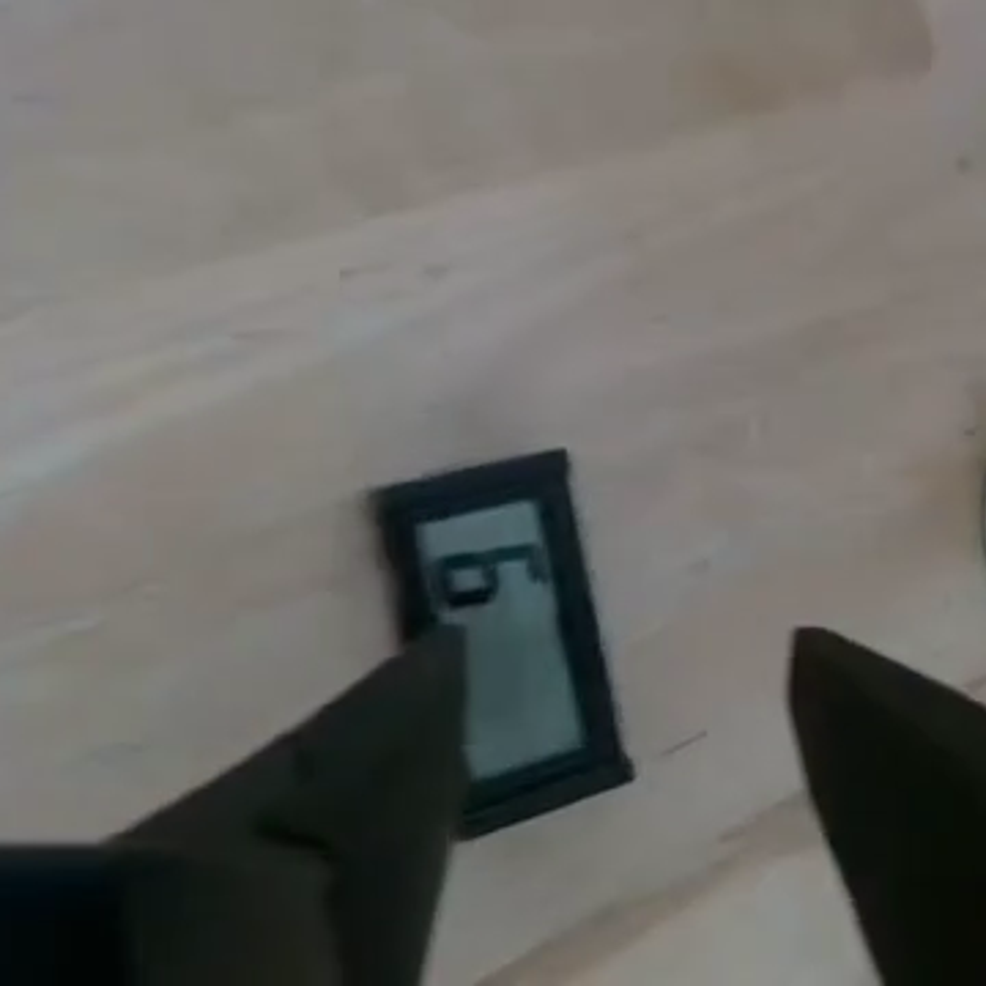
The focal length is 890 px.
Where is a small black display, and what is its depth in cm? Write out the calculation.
Location: (502, 639)
Edges: (467, 470), (539, 816)
Apparent span = √((539 − 467)² + (816 − 470)²) = 353 px
Physical span ≈ 6.0 cm
Distance from the camera = focal length × physical span ÷ apparent span = 890 × 6.0 ÷ 353 = 15.1 cm
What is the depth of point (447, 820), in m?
0.094
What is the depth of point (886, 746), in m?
0.082
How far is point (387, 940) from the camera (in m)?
0.074
